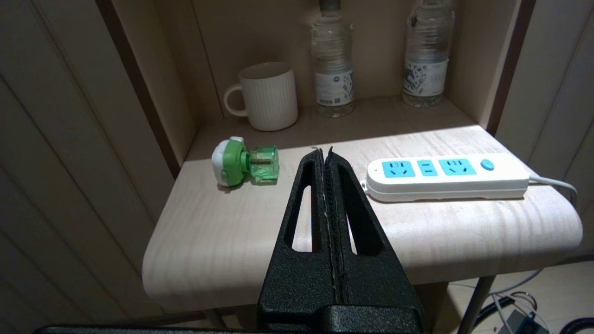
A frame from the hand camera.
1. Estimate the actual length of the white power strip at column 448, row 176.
17.9 centimeters
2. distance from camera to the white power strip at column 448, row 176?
33.6 centimeters
